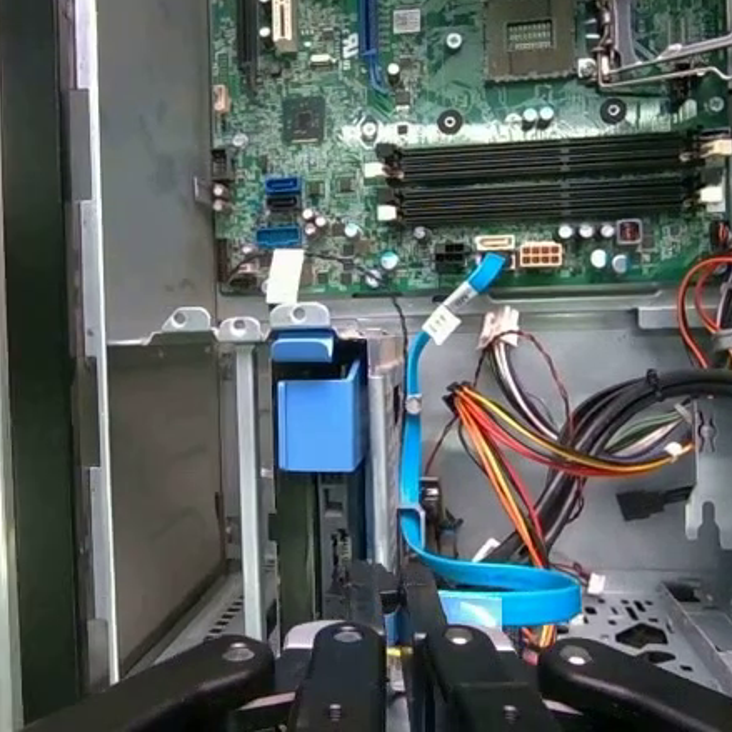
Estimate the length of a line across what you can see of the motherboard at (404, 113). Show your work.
True size ≈ 24.6 cm
Edge pixels: (214, 113), (729, 113)
Apparent size = 729 − 214 = 515 px
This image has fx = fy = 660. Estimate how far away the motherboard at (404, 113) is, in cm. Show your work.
Distance = focal length × true size / apparent size = 660 × 24.6 / 515 = 31.5 cm
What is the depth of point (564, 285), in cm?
31.4
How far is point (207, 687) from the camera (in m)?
0.096
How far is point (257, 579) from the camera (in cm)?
19.8
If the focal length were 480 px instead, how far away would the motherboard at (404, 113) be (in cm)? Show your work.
Distance = focal length × true size / apparent size = 480 × 24.6 / 515 = 22.9 cm
